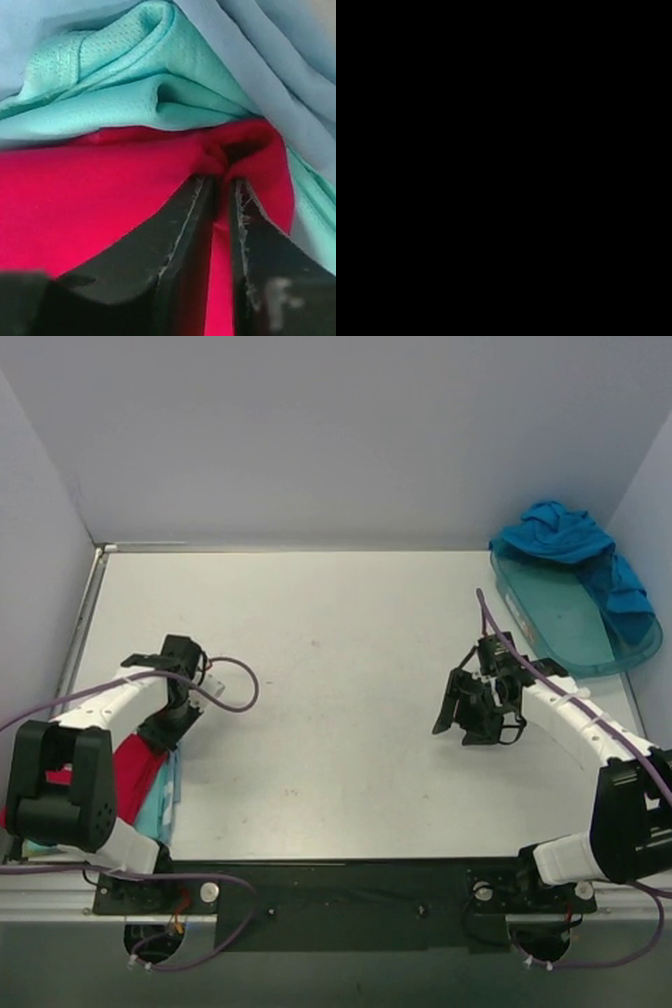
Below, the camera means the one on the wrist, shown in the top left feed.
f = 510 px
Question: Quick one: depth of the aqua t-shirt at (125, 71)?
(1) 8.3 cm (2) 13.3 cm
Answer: 2

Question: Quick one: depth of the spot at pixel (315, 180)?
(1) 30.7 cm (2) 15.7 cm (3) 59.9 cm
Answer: 2

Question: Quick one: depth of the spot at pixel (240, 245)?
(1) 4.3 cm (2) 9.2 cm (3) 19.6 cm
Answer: 2

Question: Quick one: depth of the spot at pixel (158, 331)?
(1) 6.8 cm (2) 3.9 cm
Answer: 1

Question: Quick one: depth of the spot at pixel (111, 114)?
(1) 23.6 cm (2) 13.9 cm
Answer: 2

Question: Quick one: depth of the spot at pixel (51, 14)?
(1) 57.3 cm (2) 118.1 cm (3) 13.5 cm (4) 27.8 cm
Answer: 3

